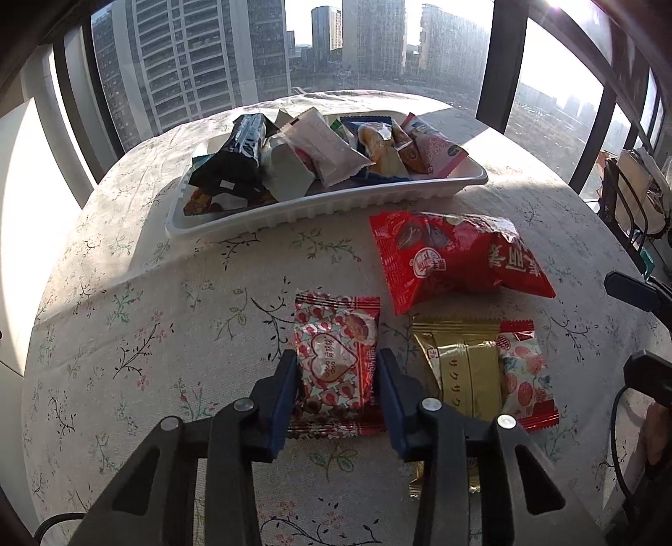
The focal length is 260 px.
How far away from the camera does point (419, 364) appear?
128mm

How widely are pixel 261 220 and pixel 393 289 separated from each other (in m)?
0.104

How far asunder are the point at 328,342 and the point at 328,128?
0.622ft

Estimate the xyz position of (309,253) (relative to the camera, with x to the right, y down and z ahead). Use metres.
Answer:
(-0.019, -0.026, 0.173)

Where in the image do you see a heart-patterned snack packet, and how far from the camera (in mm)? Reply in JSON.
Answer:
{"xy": [336, 349], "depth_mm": 119}

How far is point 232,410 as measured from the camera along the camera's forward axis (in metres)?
0.074

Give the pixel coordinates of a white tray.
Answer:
(336,206)

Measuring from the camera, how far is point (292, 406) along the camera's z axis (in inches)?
3.83

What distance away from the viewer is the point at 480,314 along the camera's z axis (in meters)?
0.144

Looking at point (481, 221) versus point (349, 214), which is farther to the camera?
point (349, 214)

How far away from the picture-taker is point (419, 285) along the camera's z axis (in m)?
0.125

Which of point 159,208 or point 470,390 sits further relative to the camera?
point 159,208

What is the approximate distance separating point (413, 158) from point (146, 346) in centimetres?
28.1

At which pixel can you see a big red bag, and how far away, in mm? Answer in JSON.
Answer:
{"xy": [454, 261], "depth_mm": 123}

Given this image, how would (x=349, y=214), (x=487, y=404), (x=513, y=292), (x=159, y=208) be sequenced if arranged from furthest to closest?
(x=159, y=208)
(x=349, y=214)
(x=513, y=292)
(x=487, y=404)

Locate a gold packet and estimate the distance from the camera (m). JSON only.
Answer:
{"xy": [466, 366], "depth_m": 0.106}

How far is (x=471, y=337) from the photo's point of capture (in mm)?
117

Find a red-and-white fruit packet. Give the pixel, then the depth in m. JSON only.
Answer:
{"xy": [525, 374], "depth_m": 0.103}

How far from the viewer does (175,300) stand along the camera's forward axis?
6.01 inches

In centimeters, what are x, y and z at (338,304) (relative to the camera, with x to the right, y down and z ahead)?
(0.1, 0.6, 13.5)

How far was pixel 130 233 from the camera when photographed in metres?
0.199

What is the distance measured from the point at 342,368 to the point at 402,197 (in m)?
0.148
